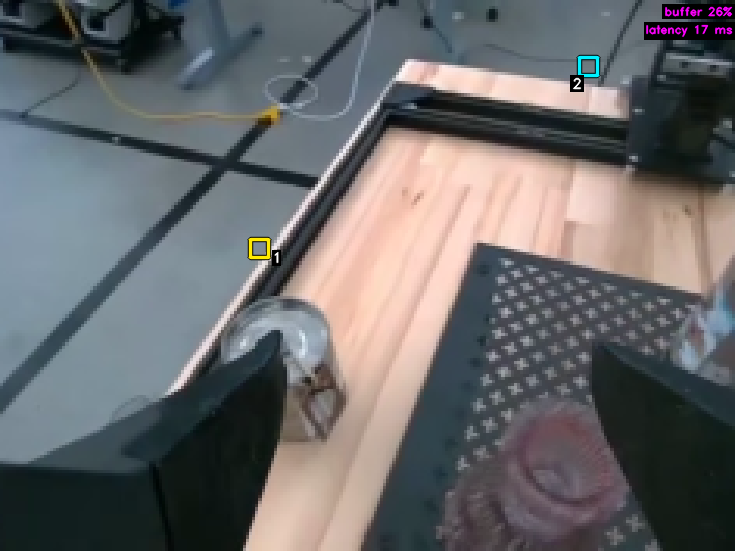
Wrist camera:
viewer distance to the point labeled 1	1.72 m
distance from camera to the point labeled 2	2.46 m
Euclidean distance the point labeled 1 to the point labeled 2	1.93 m
